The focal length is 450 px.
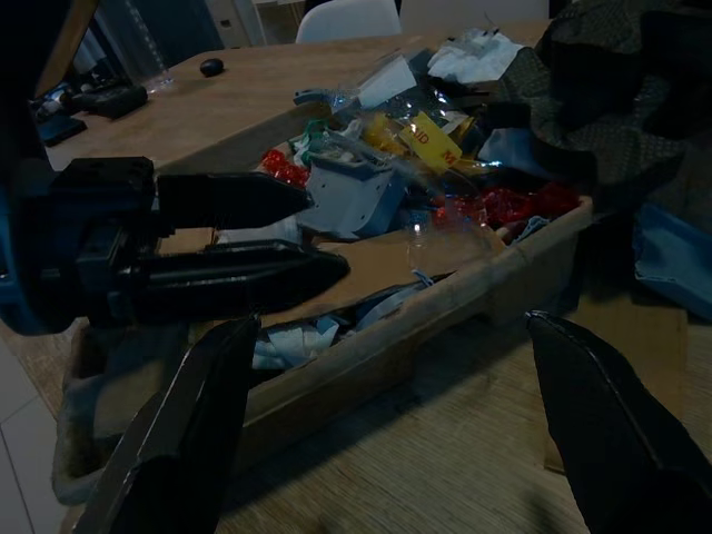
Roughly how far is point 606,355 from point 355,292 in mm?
107

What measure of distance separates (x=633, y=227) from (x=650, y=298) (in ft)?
0.115

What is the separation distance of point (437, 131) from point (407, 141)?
0.054ft

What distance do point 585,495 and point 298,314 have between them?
0.114m

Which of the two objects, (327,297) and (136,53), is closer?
(327,297)

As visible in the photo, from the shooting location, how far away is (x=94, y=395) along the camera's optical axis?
0.505ft

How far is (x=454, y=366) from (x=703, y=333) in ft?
0.322

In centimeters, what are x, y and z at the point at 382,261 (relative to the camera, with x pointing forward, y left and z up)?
(19.0, -1.2, 0.0)

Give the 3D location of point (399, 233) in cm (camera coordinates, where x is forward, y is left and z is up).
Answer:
(20.5, -2.1, 1.3)

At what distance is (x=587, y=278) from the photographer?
0.679 ft

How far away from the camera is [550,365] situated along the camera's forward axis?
96mm

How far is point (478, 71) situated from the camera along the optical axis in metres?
0.278

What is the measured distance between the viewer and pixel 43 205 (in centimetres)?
13.7

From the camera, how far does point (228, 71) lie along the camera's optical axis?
2.895 feet

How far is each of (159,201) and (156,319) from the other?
7.5 cm

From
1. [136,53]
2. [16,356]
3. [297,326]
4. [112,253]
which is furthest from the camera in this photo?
[136,53]

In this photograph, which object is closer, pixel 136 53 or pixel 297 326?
pixel 297 326

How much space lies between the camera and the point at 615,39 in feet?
0.552

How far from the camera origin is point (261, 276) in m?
0.134

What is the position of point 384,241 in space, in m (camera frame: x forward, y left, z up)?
(0.201, -0.013, 0.009)

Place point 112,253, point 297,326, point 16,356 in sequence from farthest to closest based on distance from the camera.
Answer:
point 16,356 → point 297,326 → point 112,253

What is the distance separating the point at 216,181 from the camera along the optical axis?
197 mm
